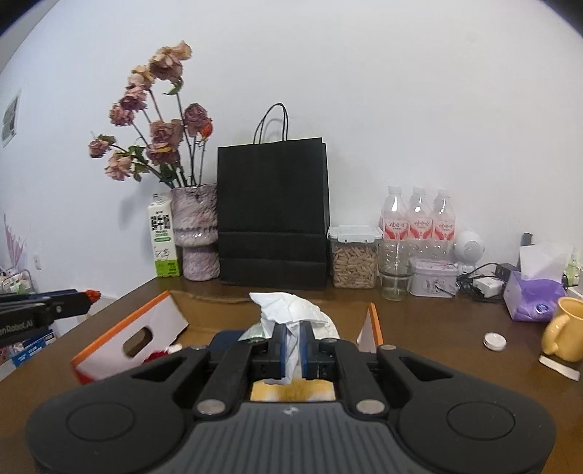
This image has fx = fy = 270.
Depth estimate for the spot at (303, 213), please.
Around 0.565 m.

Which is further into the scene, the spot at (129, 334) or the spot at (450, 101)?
The spot at (450, 101) is further away.

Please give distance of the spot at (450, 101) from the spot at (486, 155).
About 0.165 m.

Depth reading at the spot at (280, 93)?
I'd say 0.598 m.

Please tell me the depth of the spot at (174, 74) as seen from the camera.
0.378 m.

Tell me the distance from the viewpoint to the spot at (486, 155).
The camera is 0.522 m from the spot at (486, 155).

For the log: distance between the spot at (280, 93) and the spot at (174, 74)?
I get 0.301 m.

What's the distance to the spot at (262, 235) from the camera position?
Looks like 0.600 m.

